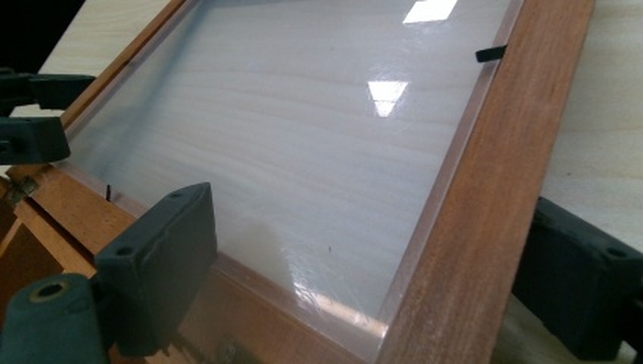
distance from the surface at (345,128) to the surface at (159,260)?
10.2 cm
How far away does the surface at (580,241) sit from the point where this was shot?
6.1 cm
Distance from the surface at (73,67) to the surface at (580,241)?
45.4 cm
